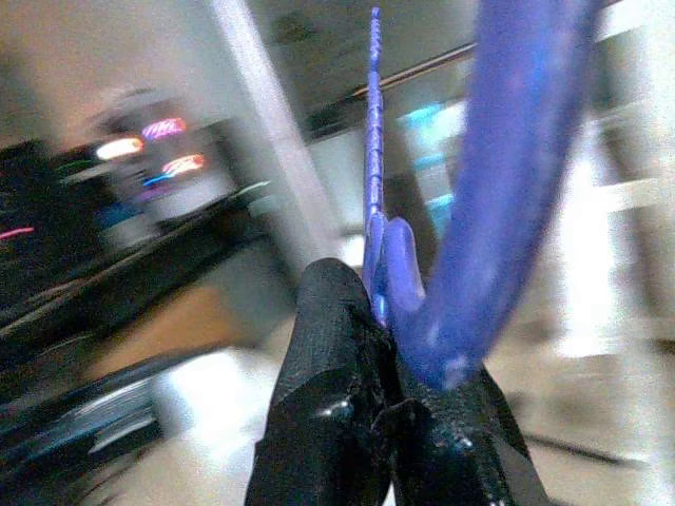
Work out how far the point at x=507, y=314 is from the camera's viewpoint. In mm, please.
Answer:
62mm
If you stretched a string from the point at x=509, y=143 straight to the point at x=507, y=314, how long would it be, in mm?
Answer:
24mm
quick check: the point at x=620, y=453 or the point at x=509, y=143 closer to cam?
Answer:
the point at x=509, y=143
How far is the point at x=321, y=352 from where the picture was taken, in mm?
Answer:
66mm
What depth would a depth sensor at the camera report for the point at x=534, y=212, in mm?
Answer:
56mm
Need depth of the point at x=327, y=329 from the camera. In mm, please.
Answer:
69mm
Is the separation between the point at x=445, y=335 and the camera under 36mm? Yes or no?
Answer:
no
